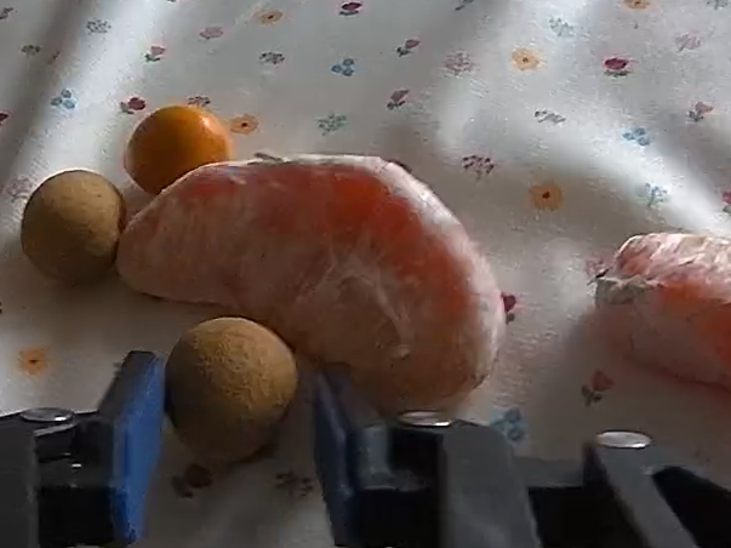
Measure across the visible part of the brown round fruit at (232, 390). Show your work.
Real size ~ 2.8 cm
Edge pixels: (199, 323), (263, 452)
Apparent size = sqrt((263 - 199)**2 + (452 - 323)**2) = 144 px
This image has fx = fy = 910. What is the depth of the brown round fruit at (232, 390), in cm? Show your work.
Depth = focal length * real size / apparent size = 910 * 2.8 / 144 = 17.7 cm
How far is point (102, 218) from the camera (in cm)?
21.1
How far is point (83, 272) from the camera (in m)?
0.210
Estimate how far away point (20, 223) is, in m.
0.229
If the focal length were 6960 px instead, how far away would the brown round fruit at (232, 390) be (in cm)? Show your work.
Depth = focal length * real size / apparent size = 6960 * 2.8 / 144 = 135.3 cm
